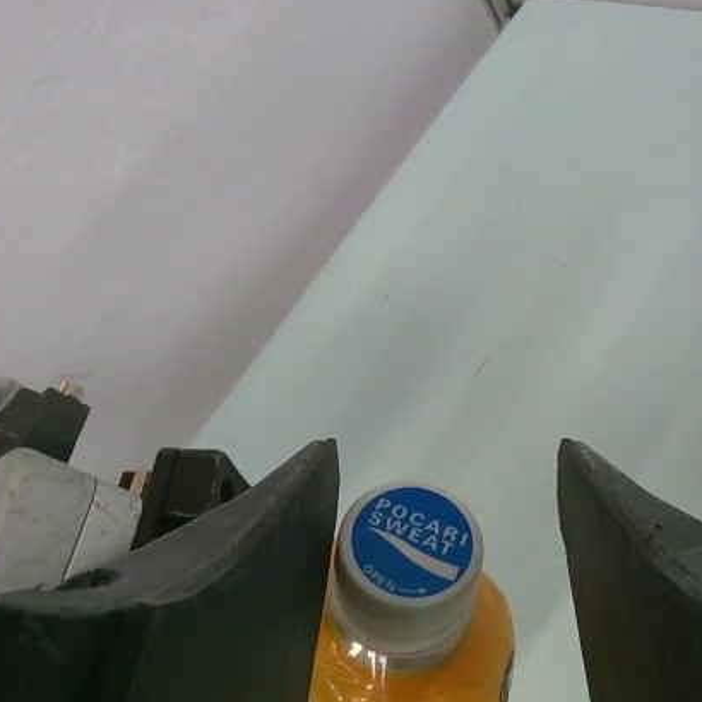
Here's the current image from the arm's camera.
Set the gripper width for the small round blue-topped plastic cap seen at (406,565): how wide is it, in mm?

24 mm.

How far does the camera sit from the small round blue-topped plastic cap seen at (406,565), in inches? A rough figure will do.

4 in.

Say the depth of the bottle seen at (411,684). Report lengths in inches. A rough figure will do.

6 in.

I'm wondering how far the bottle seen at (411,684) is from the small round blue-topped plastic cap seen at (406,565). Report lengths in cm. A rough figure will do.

5 cm.

